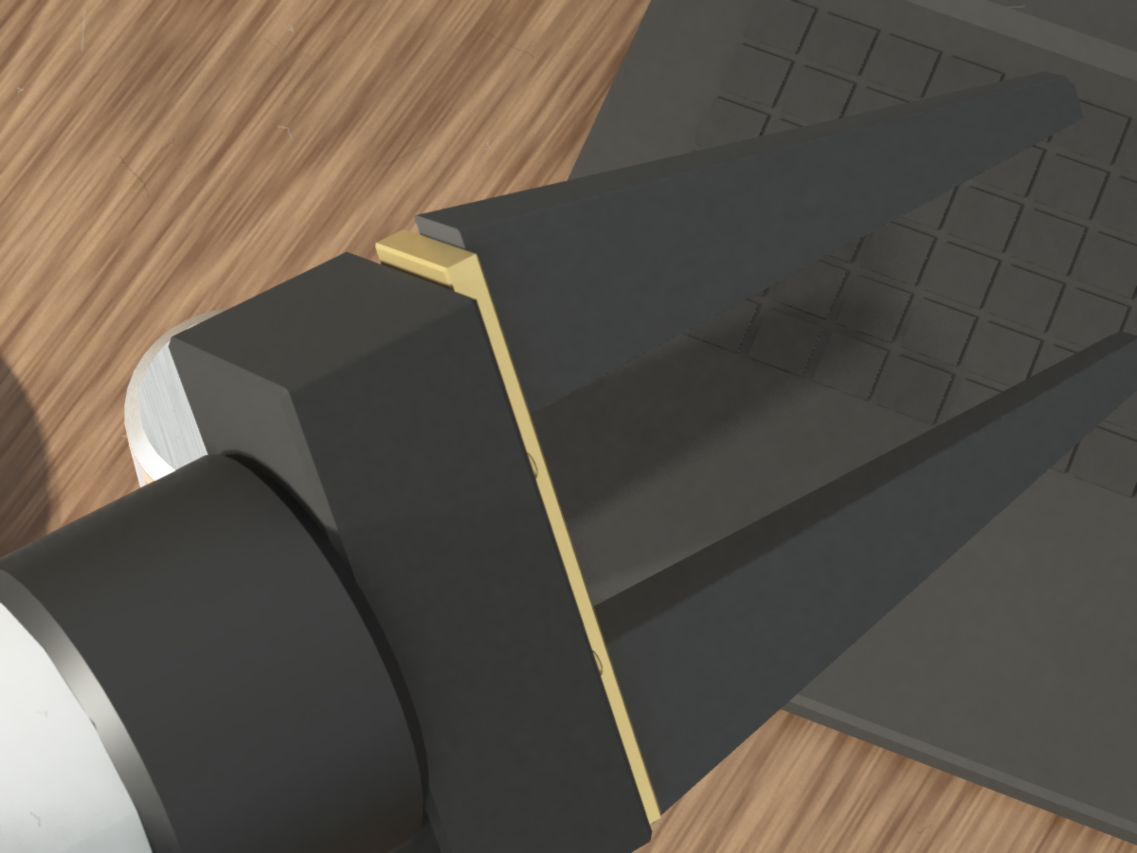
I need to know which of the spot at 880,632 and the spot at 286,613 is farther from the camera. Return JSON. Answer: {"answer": "spot at 880,632"}
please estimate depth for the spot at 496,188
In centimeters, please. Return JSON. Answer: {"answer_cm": 102.7}
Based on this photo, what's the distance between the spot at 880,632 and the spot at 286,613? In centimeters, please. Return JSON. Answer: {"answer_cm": 47.0}
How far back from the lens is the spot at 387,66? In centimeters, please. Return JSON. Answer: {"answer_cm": 104.4}
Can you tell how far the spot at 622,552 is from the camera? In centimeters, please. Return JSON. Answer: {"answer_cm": 96.7}
